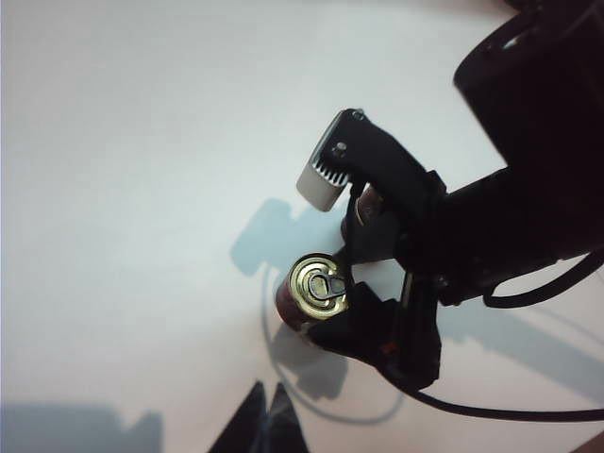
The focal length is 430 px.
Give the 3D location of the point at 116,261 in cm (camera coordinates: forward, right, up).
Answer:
(31.5, -14.2, -2.5)

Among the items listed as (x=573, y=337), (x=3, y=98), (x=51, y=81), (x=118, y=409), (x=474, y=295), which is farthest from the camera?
(x=573, y=337)

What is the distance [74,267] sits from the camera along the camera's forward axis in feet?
0.99

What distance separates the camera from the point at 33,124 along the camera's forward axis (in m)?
0.35

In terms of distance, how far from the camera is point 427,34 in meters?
0.64

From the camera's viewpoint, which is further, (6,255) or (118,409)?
(6,255)

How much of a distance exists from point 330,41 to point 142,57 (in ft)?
0.77

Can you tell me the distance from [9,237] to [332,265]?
0.23 meters

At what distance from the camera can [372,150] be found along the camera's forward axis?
23.7 centimetres

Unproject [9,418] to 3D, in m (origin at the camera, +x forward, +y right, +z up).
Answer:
(0.248, -0.175, -0.111)

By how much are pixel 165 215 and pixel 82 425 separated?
0.16 m

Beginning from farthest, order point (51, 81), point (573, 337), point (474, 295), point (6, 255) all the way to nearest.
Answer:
point (573, 337) > point (51, 81) > point (6, 255) > point (474, 295)

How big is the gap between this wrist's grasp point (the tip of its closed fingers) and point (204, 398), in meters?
0.22

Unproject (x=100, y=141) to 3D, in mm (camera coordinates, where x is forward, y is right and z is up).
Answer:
(360, -175, 72)

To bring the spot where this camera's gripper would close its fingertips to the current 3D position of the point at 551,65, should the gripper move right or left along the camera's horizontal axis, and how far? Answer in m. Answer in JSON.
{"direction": "right", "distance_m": 0.094}

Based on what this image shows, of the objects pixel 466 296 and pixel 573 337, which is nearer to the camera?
pixel 466 296

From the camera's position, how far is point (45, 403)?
25.8 cm

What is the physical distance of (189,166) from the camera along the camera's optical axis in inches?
14.87

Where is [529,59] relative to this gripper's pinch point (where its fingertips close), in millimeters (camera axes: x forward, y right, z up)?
(58, 87, 98)

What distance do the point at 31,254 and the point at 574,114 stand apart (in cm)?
32.6

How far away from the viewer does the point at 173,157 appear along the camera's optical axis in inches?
14.84

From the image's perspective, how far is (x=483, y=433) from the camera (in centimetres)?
34.7

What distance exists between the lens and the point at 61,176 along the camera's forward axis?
333 mm

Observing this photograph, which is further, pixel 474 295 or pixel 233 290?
pixel 233 290

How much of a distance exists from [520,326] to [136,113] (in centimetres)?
41.2

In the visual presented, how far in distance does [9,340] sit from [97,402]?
67 millimetres

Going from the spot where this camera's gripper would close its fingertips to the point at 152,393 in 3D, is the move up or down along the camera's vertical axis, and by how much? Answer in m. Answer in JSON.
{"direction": "down", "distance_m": 0.070}
